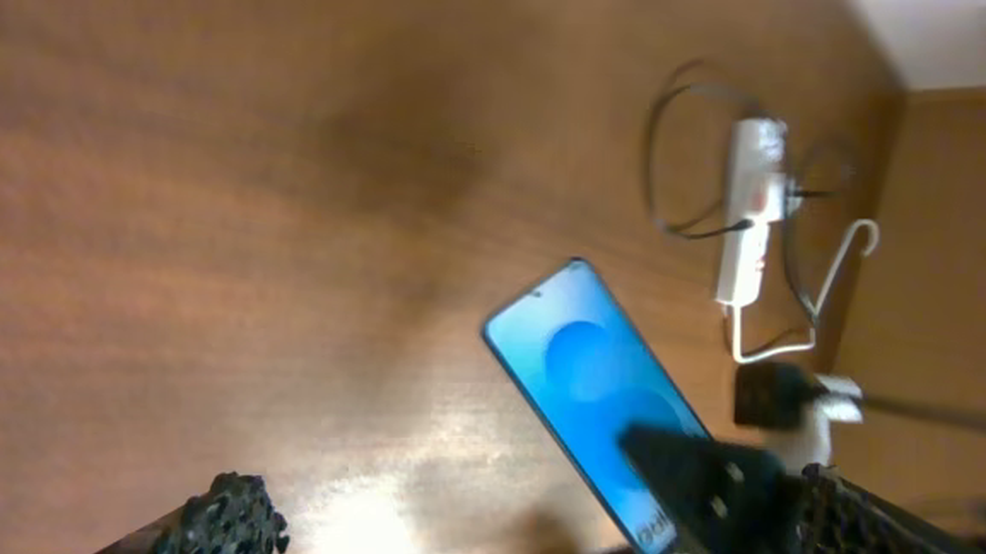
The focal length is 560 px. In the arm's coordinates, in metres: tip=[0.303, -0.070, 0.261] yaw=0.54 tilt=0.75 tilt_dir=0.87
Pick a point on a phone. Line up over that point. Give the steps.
Phone: at (564, 341)
Going straight down, the gripper lands at: (202, 279)
Offset right in the image ≈ 0.146 m
Offset up in the image ≈ -0.032 m
Image right, in the arm's axes = (cos(yaw), sin(yaw)) = (cos(0.54), sin(0.54)) = (0.858, 0.514)
Image up, in the arm's axes = (-sin(yaw), cos(yaw)) = (-0.514, 0.858)
Move = offset right × image right + offset up × image up = 0.146 × (0.858, 0.514) + (-0.032) × (-0.514, 0.858) = (0.142, 0.048) m
Target = tip + move = (0.303, -0.070) + (0.142, 0.048) = (0.445, -0.022) m
Length of the move = √(0.142² + 0.048²) = 0.150 m
Already lined up (within 0.02 m)? 0.150 ≥ 0.02, so no
